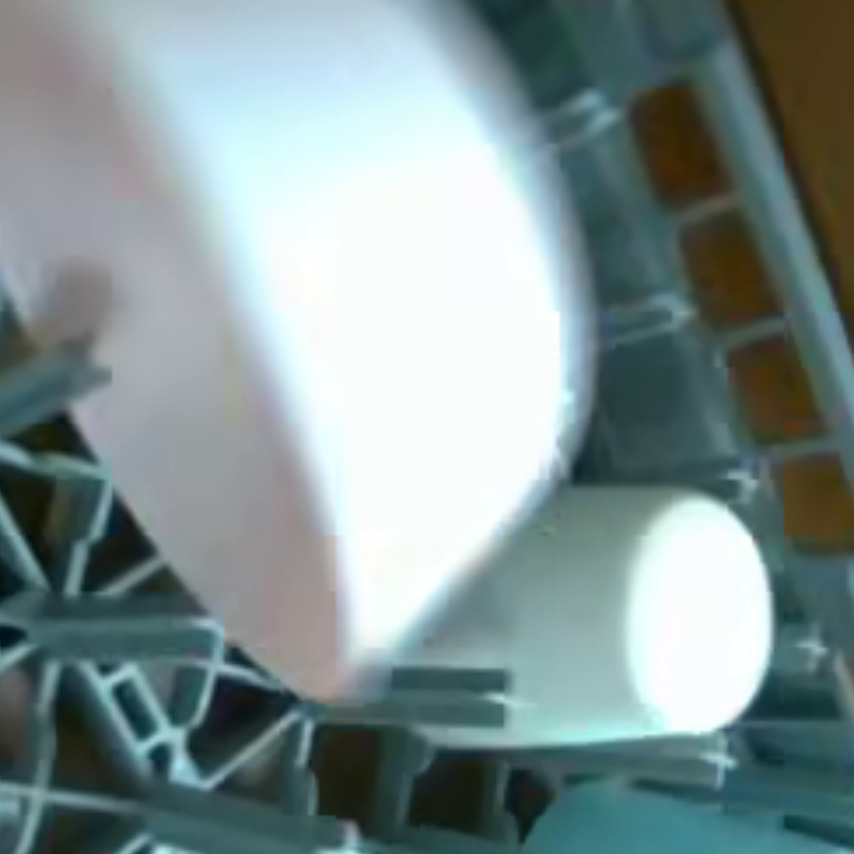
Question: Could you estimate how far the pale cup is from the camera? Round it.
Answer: About 10 in.

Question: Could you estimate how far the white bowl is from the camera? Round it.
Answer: About 5 in.

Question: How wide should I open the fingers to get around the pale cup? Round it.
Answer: About 3 in.

